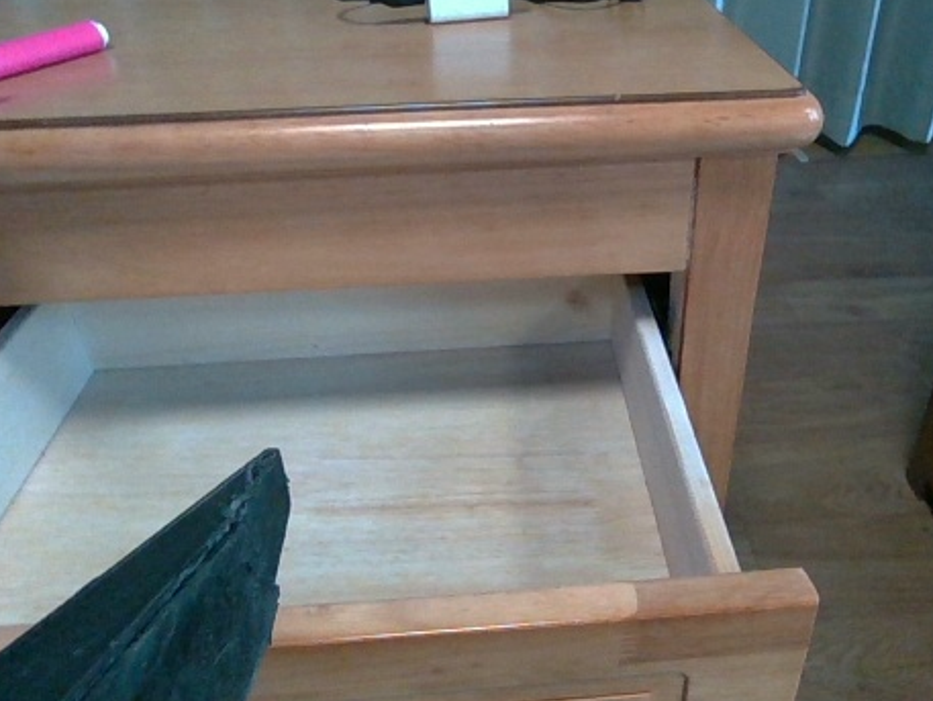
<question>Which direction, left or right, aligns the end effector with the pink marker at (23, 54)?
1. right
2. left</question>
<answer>2</answer>
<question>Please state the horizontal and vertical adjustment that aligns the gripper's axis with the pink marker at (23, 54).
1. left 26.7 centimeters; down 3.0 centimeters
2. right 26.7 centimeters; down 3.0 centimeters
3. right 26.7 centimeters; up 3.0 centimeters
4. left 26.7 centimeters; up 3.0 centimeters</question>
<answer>1</answer>
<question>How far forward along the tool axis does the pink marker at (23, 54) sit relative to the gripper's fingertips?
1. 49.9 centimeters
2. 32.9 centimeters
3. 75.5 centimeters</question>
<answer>2</answer>
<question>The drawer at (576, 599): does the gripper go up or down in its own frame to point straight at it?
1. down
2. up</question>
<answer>1</answer>
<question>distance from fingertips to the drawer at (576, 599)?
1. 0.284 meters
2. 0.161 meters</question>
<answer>2</answer>
